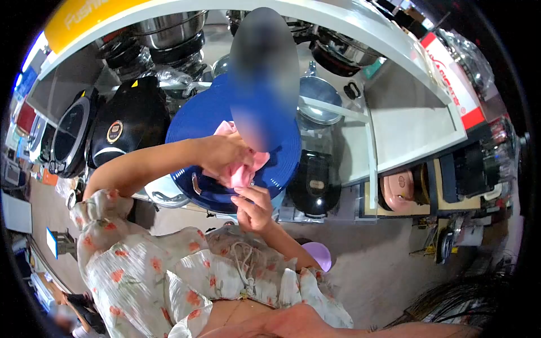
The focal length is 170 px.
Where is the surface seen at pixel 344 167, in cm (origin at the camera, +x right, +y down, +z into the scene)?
(42.0, -4.9, 89.6)

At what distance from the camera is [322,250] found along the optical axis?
4.120 ft

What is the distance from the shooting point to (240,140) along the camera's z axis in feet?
1.077

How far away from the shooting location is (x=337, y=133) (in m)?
1.004

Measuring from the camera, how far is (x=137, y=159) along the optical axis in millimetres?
220

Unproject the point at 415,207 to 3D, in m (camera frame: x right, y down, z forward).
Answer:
(1.150, 0.245, 0.970)

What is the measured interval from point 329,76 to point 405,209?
3.262 feet

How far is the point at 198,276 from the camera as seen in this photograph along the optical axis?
166 millimetres

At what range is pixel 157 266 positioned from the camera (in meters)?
0.157

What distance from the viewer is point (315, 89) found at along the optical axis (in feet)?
3.005

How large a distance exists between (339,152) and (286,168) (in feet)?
2.264

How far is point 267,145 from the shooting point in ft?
1.304

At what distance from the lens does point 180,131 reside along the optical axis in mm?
381

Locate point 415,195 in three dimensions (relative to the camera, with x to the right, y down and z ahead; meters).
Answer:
(0.969, 0.122, 0.827)
